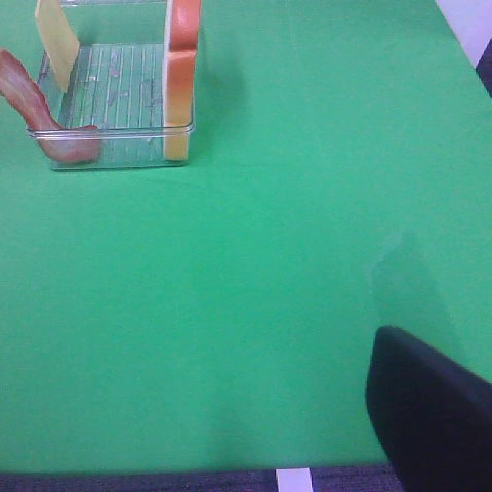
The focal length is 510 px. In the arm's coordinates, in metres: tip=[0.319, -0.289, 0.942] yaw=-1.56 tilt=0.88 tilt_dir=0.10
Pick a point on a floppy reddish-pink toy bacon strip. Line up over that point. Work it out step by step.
Floppy reddish-pink toy bacon strip: at (11, 79)
Going straight down, the gripper lands at: (207, 454)
Offset right in the image ≈ -0.133 m
Offset up in the image ≈ 0.245 m
Image right, in the arm's axes = (cos(yaw), sin(yaw)) = (cos(-1.56), sin(-1.56)) = (0.011, -1.000)
Image up, in the arm's axes = (-sin(yaw), cos(yaw)) = (1.000, 0.011)
Move = offset right × image right + offset up × image up = -0.133 × (0.011, -1.000) + 0.245 × (1.000, 0.011) = (0.244, 0.136) m
Target = tip + move = (0.319, -0.289) + (0.244, 0.136) = (0.563, -0.153) m
Length of the move = √(0.244² + 0.136²) = 0.279 m
Lined up before the move (within 0.02 m)? 0.279 ≥ 0.02, so no
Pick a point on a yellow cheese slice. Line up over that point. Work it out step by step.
Yellow cheese slice: at (56, 35)
Going straight down, the gripper lands at: (207, 454)
Offset right in the image ≈ -0.125 m
Offset up in the image ≈ 0.347 m
Image right, in the arm's axes = (cos(yaw), sin(yaw)) = (cos(-1.56), sin(-1.56)) = (0.011, -1.000)
Image up, in the arm's axes = (-sin(yaw), cos(yaw)) = (1.000, 0.011)
Move = offset right × image right + offset up × image up = -0.125 × (0.011, -1.000) + 0.347 × (1.000, 0.011) = (0.346, 0.129) m
Target = tip + move = (0.319, -0.289) + (0.346, 0.129) = (0.665, -0.160) m
Length of the move = √(0.346² + 0.129²) = 0.369 m
Lined up before the move (within 0.02 m)? 0.369 ≥ 0.02, so no
